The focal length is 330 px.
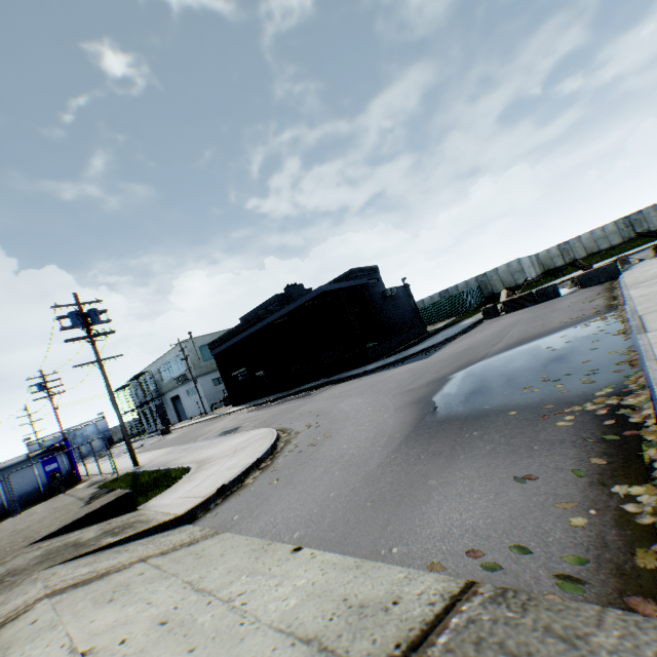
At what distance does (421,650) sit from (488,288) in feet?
138

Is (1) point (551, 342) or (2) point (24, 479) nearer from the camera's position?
(1) point (551, 342)

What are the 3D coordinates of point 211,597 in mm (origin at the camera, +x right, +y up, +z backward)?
(-1149, -2658, -3240)

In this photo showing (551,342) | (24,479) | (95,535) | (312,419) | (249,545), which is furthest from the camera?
(24,479)

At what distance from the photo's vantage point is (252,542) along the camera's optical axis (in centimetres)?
476

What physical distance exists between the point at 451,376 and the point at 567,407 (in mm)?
5105

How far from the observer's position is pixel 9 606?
4230mm

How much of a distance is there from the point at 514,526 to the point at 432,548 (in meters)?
0.82

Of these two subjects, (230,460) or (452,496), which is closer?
(452,496)

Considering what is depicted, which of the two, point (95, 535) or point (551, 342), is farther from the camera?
point (551, 342)

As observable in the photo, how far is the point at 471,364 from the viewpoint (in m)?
10.6

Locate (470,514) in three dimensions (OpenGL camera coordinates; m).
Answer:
(1.54, -2.02, -3.55)

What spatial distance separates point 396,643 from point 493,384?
259 inches

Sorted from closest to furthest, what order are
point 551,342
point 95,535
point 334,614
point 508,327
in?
point 334,614
point 95,535
point 551,342
point 508,327

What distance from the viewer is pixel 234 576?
3.67 meters

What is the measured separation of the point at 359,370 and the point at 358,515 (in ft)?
53.9

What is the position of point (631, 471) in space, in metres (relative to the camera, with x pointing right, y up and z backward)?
(2.99, -1.41, -3.24)

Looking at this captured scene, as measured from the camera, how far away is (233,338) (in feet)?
94.6

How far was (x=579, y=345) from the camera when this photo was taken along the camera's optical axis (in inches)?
317

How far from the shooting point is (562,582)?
2414mm

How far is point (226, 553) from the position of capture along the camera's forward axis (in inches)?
176

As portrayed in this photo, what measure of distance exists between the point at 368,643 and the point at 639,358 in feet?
21.6

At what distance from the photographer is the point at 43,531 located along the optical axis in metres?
8.02
